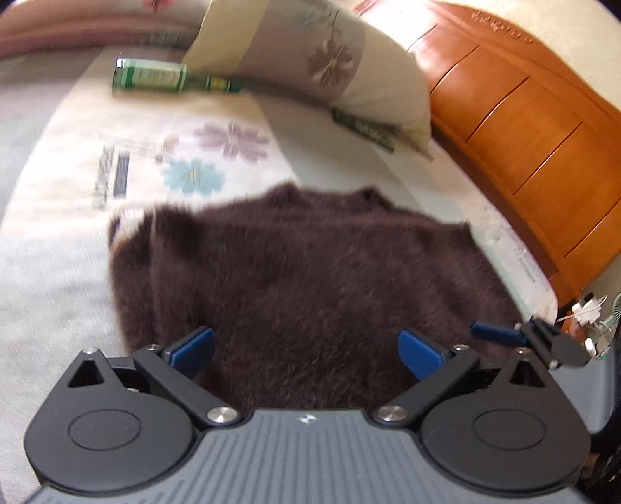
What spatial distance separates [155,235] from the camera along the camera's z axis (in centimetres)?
17.7

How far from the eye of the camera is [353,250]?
25.2 cm

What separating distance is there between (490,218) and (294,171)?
566 mm

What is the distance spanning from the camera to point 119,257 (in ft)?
0.551

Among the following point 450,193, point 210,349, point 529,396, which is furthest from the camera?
point 450,193

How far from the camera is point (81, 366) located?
0.066m

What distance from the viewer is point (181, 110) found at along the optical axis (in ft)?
1.175

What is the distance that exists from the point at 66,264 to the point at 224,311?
137mm

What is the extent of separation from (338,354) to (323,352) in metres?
0.011

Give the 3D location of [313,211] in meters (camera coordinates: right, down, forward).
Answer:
(0.002, -0.043, 0.279)

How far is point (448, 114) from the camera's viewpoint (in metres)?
0.881

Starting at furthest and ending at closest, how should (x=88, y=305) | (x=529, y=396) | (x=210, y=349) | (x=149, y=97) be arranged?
(x=149, y=97) > (x=88, y=305) > (x=210, y=349) > (x=529, y=396)

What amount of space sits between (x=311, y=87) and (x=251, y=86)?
0.126 meters

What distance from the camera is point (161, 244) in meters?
0.173

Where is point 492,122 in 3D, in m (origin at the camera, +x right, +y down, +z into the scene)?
(0.614, -0.452, 0.752)

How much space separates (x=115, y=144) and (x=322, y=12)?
49.6cm

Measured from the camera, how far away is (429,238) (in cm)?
33.0

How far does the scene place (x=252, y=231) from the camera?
0.219 meters

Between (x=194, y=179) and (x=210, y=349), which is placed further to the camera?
(x=194, y=179)

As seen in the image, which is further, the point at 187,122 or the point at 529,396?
the point at 187,122

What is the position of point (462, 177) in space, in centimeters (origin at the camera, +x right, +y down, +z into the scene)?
(46.6, -24.4, 77.5)

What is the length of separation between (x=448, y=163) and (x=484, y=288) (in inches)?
24.02

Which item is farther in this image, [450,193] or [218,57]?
[450,193]
